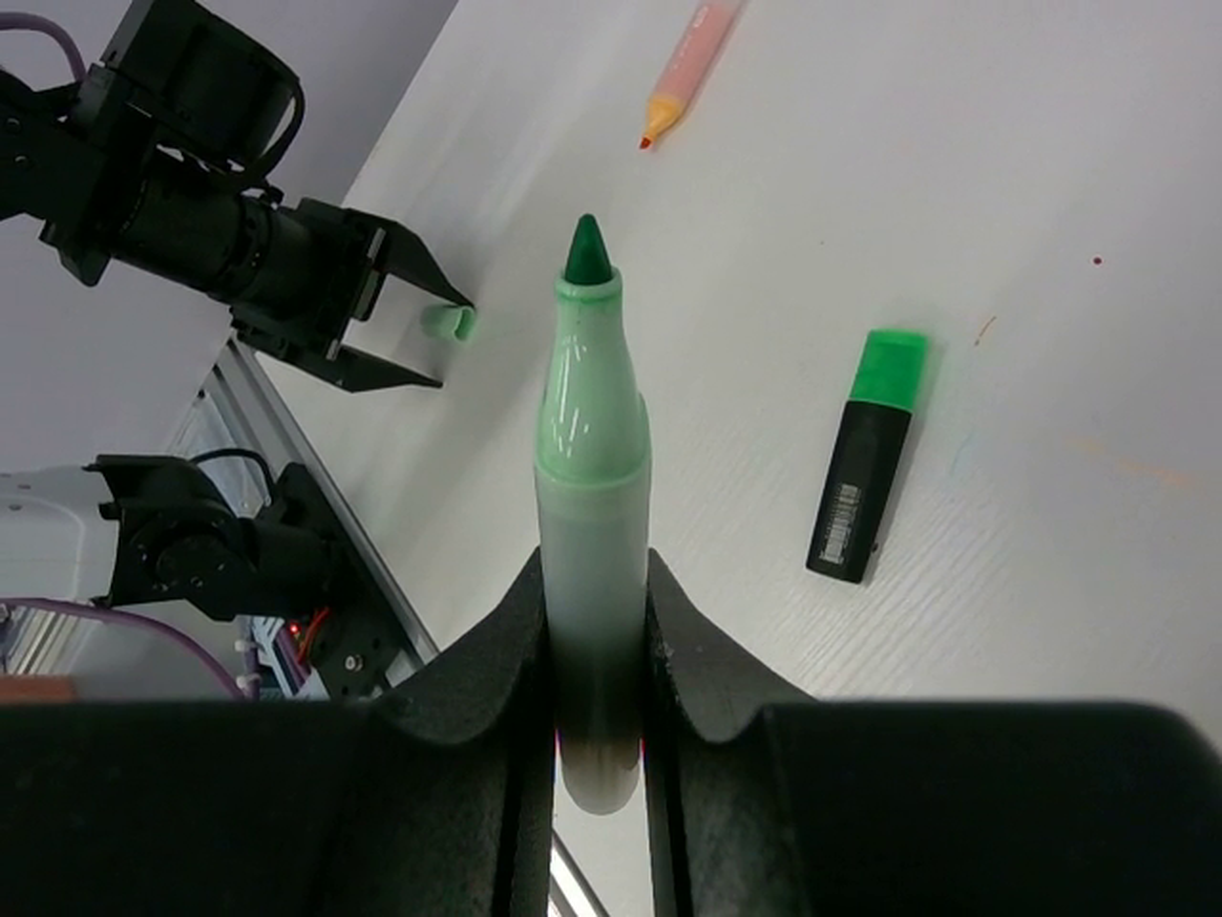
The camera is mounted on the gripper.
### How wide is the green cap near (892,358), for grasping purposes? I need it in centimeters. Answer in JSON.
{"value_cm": 2.5}

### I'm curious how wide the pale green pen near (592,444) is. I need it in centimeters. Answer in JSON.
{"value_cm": 1.3}

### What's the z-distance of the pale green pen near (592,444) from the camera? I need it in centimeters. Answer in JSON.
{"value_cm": 8.4}

